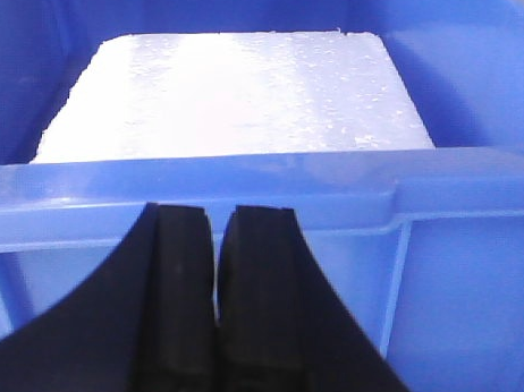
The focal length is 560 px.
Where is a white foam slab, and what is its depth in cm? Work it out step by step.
Position in the image: (237, 95)
Edge pixels: (67, 100), (405, 87)
Size in pixels = √((405 - 67)² + (100 - 87)²) = 338 px
Real size ≈ 24.0 cm
Depth = focal length × real size / size in pixels = 560 × 24.0 / 338 = 39.8 cm
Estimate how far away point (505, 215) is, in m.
0.174
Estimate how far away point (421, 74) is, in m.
0.400
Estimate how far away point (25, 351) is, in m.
0.074
